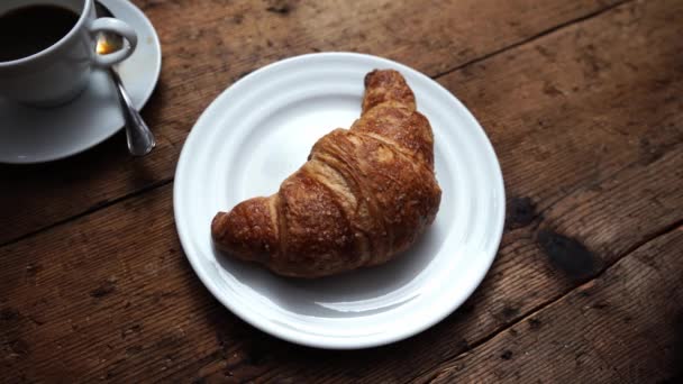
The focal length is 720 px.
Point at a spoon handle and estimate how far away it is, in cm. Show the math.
Pixel: (133, 122)
Opposite edges: (112, 69), (145, 154)
Apparent size = √((145 - 112)² + (154 - 69)²) = 91 px
True size ≈ 6.0 cm
Distance = focal length · true size / apparent size = 720 · 6.0 / 91 = 47.5 cm
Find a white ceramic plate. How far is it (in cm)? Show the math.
Pixel: (280, 147)
Opposite edges: (188, 138), (484, 273)
Apparent size = √((484 - 188)² + (273 - 138)²) = 325 px
True size ≈ 20.8 cm
Distance = focal length · true size / apparent size = 720 · 20.8 / 325 = 46.1 cm
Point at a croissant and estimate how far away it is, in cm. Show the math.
Pixel: (344, 193)
Opposite edges: (249, 261), (429, 128)
Apparent size = √((429 - 249)² + (261 - 128)²) = 224 px
True size ≈ 13.2 cm
Distance = focal length · true size / apparent size = 720 · 13.2 / 224 = 42.4 cm
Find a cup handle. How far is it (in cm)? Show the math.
Pixel: (118, 30)
Opposite edges: (110, 17), (116, 63)
Apparent size = √((116 - 110)² + (63 - 17)²) = 46 px
True size ≈ 3.0 cm
Distance = focal length · true size / apparent size = 720 · 3.0 / 46 = 47.0 cm
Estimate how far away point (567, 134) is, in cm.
52.4
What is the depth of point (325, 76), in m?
0.507
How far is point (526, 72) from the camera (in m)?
0.552
